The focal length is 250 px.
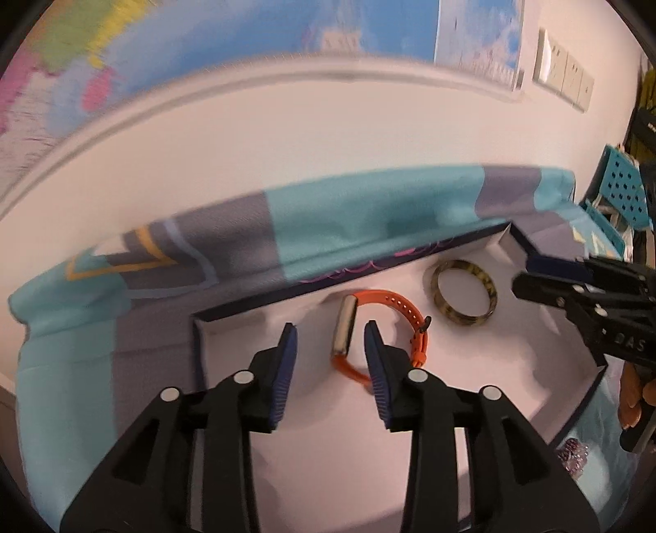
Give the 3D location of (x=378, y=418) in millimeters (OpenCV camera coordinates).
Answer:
(30, 95, 133)

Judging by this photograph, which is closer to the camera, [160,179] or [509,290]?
[160,179]

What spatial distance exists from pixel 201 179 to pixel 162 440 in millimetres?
190

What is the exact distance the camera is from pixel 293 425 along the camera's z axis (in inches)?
5.10

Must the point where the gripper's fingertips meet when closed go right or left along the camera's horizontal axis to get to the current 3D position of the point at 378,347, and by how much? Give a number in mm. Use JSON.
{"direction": "right", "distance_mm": 20}

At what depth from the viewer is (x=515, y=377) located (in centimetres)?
14.1

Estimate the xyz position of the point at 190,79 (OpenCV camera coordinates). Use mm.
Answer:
(-97, -129, 120)

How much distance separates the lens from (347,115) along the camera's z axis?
0.182m

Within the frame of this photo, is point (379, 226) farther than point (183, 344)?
Yes

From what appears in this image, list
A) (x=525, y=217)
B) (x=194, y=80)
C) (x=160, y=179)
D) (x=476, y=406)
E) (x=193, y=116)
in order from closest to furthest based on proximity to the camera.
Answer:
1. (x=476, y=406)
2. (x=194, y=80)
3. (x=193, y=116)
4. (x=160, y=179)
5. (x=525, y=217)

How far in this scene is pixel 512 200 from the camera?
29.9 centimetres

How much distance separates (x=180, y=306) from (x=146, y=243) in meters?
0.065

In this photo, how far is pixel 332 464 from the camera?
11.4cm

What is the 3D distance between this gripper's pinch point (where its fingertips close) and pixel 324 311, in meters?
0.049

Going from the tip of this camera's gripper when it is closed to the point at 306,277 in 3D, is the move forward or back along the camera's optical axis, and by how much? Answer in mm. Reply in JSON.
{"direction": "forward", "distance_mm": 36}

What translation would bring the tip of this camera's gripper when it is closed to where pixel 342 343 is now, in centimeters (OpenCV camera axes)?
(0.8, 1.1, 1.2)

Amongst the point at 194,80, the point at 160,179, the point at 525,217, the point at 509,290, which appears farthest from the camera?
the point at 525,217

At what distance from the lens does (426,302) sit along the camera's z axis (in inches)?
7.25

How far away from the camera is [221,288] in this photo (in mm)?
183

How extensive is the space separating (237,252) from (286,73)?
159 mm

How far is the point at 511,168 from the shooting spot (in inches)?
10.76

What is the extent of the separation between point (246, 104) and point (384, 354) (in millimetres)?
183

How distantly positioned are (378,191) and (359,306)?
11.1cm

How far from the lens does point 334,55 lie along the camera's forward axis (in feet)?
0.458

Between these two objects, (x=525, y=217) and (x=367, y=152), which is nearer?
(x=367, y=152)

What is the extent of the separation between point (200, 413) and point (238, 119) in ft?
0.606

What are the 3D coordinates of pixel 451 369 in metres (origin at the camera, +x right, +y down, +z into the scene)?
(0.085, 0.073, 0.151)
